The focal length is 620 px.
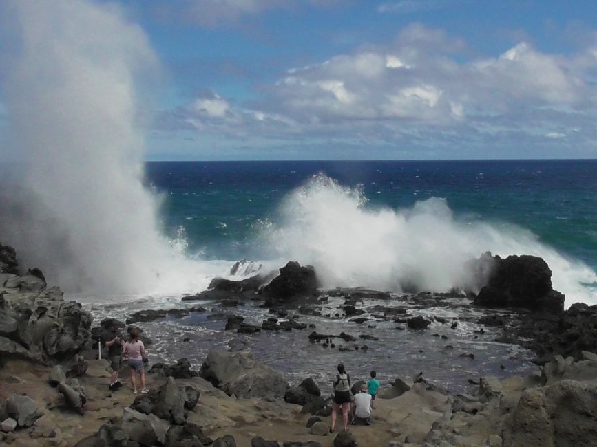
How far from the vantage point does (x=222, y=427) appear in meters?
10.3

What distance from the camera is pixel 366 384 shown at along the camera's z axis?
1316cm

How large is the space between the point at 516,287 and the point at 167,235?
25671 mm

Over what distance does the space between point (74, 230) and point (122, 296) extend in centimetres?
460

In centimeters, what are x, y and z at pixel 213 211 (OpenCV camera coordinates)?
(-842, -119, 6140)

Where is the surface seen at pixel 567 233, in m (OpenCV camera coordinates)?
(18.85, 0.70, 43.47)

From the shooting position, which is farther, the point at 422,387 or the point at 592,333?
the point at 592,333

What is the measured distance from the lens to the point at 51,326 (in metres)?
12.8

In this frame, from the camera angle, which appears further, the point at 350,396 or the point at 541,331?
the point at 541,331

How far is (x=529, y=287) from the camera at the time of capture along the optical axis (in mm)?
24468

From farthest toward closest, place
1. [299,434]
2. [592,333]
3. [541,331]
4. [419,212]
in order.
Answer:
[419,212], [541,331], [592,333], [299,434]

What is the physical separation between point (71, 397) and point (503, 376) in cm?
1138

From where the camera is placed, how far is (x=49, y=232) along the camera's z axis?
2850 cm

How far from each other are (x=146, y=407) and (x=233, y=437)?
1.47 m

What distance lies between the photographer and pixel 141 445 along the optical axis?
875 centimetres

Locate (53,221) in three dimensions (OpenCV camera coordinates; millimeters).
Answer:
(-11550, -112, 29052)

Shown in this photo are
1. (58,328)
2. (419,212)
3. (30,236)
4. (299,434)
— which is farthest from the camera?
(419,212)

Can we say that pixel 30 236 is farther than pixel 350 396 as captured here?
Yes

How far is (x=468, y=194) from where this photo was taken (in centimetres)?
7830

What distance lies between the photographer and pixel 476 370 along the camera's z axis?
1696 cm

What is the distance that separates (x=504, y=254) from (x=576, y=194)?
43843 mm

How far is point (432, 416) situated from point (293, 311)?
41.5 ft

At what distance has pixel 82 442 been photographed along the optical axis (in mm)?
8563
